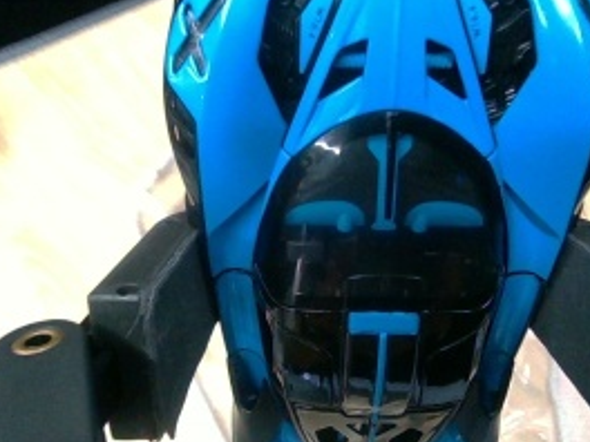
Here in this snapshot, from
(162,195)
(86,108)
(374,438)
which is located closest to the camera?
(374,438)

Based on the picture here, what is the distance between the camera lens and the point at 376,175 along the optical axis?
0.237ft

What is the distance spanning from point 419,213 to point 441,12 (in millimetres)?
29

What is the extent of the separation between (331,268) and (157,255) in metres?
0.03

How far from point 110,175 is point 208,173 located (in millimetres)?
457

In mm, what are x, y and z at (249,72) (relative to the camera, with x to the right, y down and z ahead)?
(-6, -21, 70)

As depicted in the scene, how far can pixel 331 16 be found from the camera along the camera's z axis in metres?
0.07

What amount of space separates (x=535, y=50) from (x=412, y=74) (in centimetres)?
1.8

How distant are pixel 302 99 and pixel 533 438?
0.36 m

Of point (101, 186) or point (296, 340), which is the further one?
point (101, 186)

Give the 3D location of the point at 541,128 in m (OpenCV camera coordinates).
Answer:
(0.037, -0.014, 0.070)

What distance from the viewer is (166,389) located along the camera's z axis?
0.247 feet

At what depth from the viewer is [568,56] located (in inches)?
2.58

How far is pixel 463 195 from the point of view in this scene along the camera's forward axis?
0.07 meters

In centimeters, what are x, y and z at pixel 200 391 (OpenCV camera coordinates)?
(-7.1, 12.9, 37.1)

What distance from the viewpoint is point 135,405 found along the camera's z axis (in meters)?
0.07

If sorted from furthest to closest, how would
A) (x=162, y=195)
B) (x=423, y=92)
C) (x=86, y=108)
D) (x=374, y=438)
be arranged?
1. (x=86, y=108)
2. (x=162, y=195)
3. (x=374, y=438)
4. (x=423, y=92)

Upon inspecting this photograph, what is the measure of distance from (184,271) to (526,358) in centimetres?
37.0

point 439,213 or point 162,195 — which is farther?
point 162,195

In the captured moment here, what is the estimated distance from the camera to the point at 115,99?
564mm

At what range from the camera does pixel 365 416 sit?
89mm

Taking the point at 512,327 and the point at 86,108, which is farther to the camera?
the point at 86,108

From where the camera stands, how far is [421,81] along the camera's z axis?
6.7cm
